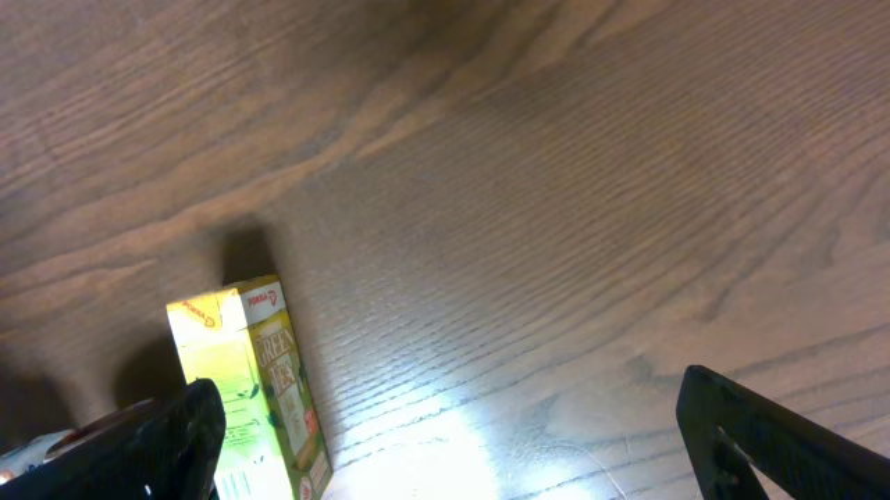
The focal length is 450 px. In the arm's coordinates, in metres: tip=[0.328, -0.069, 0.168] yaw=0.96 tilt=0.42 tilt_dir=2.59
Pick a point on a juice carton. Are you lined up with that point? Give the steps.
Juice carton: pixel (232, 331)
Where the gripper would land: (449, 303)
Error right in the image ≈ -0.106 m
Error up in the image ≈ -0.007 m
Image right, in the arm's axes = (cos(yaw), sin(yaw)) = (cos(0.96), sin(0.96)) = (0.574, 0.819)
Image up, in the arm's axes = (-sin(yaw), cos(yaw)) = (-0.819, 0.574)
Move = error right · image right + error up · image up = -0.106 · (0.574, 0.819) + (-0.007) · (-0.819, 0.574) = (-0.055, -0.091) m
New position = tip + move = (0.328, -0.069) + (-0.055, -0.091) = (0.273, -0.160) m
Distance to move = √((-0.055)² + (-0.091)²) = 0.106 m
Lined up (within 0.02 m)? 0.106 ≥ 0.02, so no
